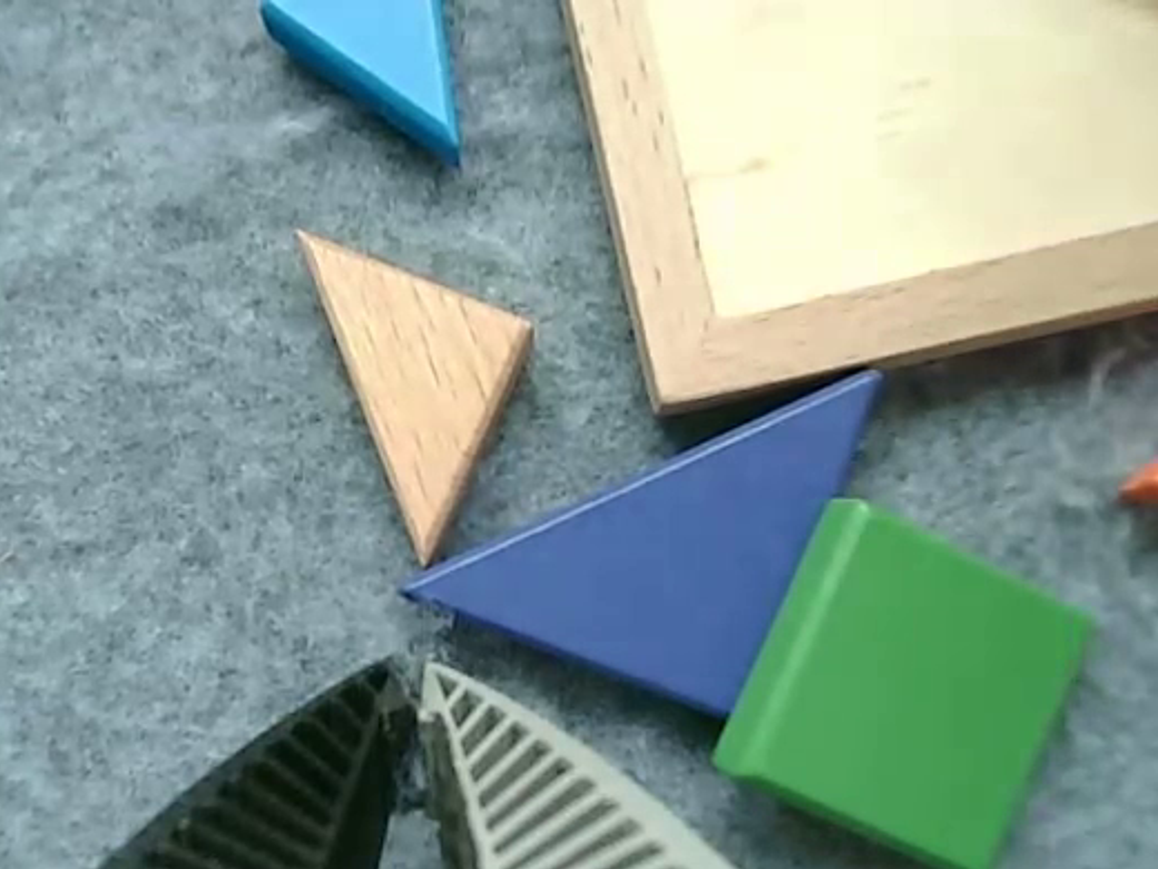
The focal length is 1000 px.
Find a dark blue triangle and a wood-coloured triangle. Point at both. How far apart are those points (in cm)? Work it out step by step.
Dark blue triangle: pixel (673, 560), depth ≈ 12.6 cm
Wood-coloured triangle: pixel (424, 379), depth ≈ 13.2 cm
Offset across the image ≈ 3.9 cm
Depth offset = 13.2 − 12.6 = 0.6 cm
Straight-line distance = √(offset across the image² + depth offset²) = √(3.9² + 0.6²) = 3.9 cm
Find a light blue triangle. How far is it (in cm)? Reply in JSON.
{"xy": [379, 54], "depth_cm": 13.6}
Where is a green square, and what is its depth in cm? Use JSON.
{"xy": [900, 689], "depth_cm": 11.8}
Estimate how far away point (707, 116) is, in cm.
13.6
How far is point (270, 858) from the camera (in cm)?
9.3
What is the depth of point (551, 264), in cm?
13.9
